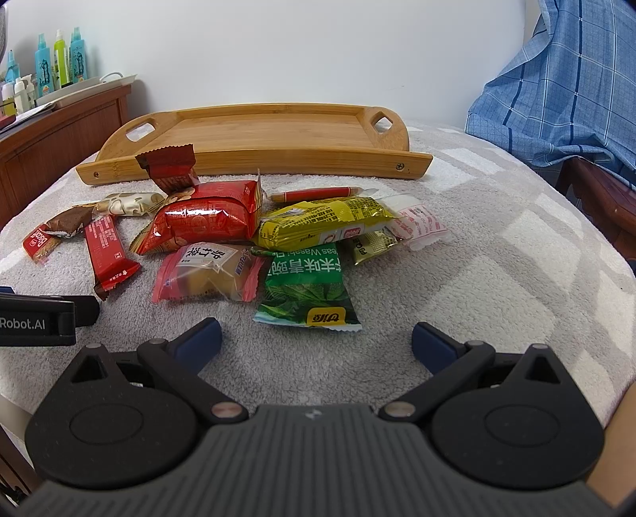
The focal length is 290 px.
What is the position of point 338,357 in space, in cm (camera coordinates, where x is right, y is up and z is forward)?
(1.2, -5.2, 14.1)

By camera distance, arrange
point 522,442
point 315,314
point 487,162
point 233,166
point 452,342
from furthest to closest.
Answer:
point 487,162 > point 233,166 > point 315,314 > point 452,342 > point 522,442

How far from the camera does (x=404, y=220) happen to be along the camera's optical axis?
0.617ft

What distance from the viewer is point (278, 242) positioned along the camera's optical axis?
146 mm

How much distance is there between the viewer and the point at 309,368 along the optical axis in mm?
136

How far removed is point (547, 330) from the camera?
0.15m

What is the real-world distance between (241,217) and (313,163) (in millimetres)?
113

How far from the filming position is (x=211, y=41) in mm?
558

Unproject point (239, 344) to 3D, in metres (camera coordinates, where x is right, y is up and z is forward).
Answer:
(-0.038, -0.047, 0.143)

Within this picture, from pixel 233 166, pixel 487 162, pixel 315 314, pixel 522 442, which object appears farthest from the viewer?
pixel 487 162

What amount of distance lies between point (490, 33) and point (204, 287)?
2.801ft

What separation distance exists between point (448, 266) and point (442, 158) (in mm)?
211

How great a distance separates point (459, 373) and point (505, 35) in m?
0.87

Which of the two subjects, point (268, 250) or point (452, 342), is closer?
point (452, 342)

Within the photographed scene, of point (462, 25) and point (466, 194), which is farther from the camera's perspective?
point (462, 25)

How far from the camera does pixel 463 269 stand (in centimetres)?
18.4

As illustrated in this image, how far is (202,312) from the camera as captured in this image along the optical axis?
15.6cm

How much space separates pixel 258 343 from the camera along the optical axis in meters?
0.14

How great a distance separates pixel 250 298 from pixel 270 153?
0.502 ft

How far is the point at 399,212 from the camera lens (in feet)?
0.63

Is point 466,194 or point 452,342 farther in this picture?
point 466,194

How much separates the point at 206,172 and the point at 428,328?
23.6cm

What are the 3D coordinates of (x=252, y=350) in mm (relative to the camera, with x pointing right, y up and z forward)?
(-31, -49, 141)
